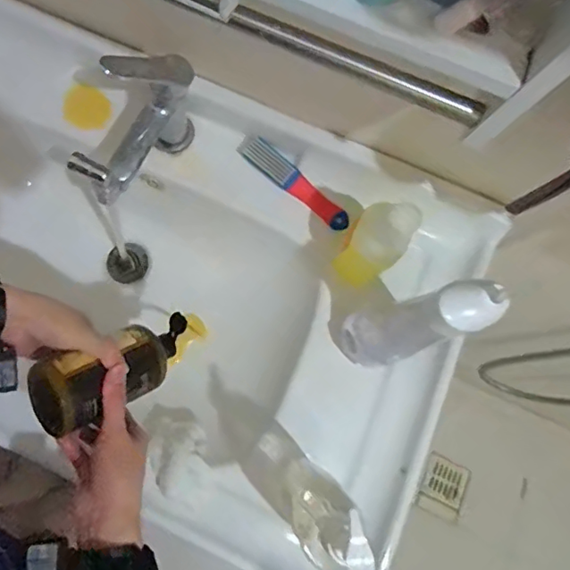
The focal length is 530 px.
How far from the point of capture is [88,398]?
0.453 metres

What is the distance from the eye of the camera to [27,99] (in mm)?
633

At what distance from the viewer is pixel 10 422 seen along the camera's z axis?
54.5cm

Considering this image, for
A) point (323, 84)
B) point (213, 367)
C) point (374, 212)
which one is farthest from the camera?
point (323, 84)

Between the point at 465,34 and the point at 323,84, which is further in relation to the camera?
the point at 323,84

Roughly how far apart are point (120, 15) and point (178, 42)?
95mm

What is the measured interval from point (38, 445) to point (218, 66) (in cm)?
59.6

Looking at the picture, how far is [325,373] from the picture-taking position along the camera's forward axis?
24.95 inches

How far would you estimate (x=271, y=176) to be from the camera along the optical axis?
0.648 metres

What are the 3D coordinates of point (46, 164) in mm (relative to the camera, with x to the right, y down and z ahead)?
(-327, -165, 681)

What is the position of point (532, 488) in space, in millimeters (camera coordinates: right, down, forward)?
(586, 483, 1478)

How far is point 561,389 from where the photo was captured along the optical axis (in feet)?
3.455

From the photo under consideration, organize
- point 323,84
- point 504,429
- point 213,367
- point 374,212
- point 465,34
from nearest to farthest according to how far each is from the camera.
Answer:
point 465,34 → point 374,212 → point 213,367 → point 323,84 → point 504,429

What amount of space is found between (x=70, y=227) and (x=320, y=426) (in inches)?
17.23

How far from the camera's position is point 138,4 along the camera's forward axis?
0.695 metres

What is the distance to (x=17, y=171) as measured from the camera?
661 millimetres

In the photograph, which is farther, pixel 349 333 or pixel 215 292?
pixel 215 292

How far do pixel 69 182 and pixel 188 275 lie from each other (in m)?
0.216

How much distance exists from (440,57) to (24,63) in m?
0.511

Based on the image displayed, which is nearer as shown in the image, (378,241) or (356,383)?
(378,241)

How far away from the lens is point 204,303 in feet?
2.387

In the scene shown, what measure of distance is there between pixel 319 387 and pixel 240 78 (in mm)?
503

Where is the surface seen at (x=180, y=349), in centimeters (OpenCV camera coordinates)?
(-14.1, 8.4, 71.0)
